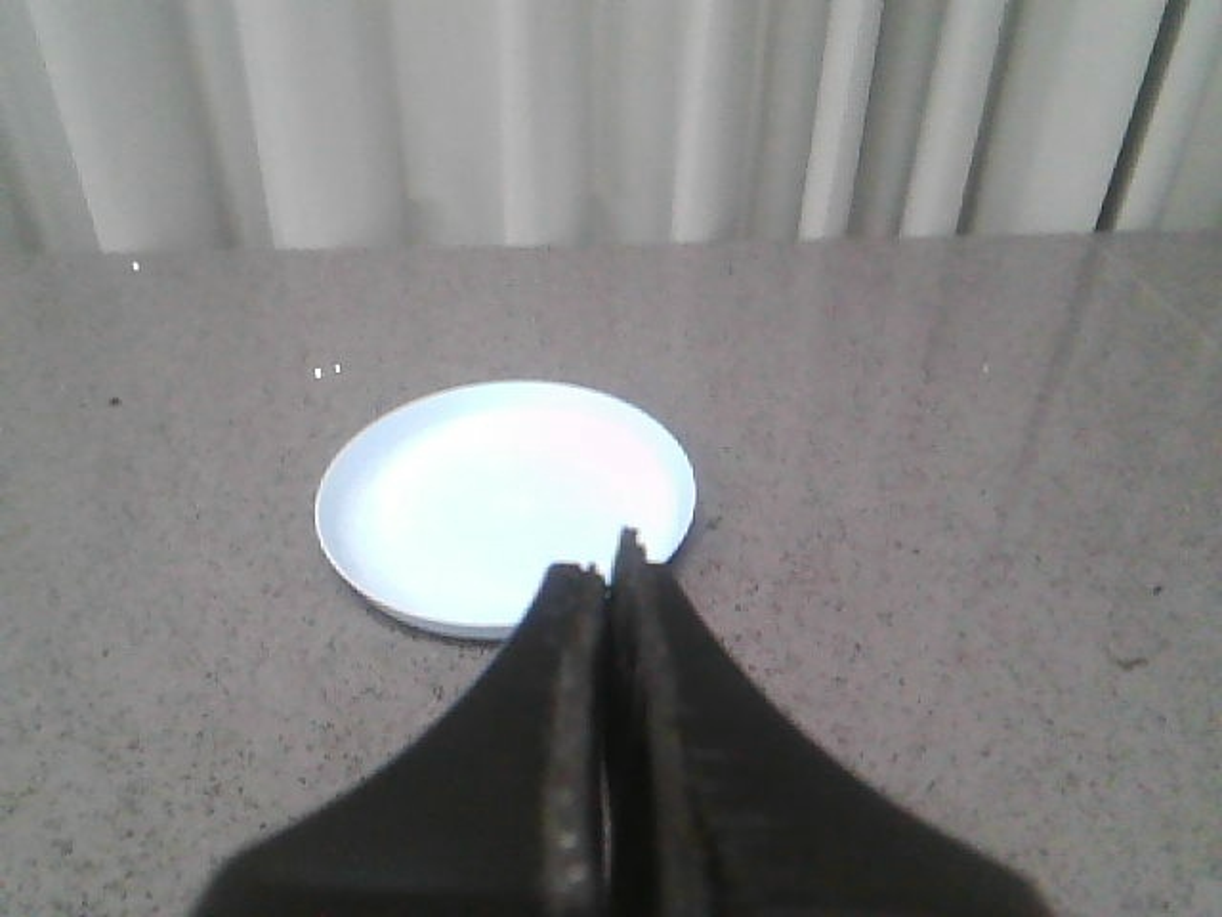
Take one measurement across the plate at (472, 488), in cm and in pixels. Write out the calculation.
Physical size ≈ 18.1 cm
Opposite edges: (341, 574), (658, 423)
Size in pixels = sqrt((658 - 341)^2 + (574 - 423)^2) = 351 px
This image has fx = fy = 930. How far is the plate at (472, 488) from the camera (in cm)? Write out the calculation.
Distance from the camera = focal length * physical size / size in pixels = 930 * 18.1 / 351 = 48.0 cm
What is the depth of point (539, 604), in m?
0.11
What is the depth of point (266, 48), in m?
0.64
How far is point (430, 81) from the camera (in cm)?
67.4
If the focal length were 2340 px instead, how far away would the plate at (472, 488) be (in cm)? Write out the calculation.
Distance from the camera = focal length * physical size / size in pixels = 2340 * 18.1 / 351 = 120.7 cm
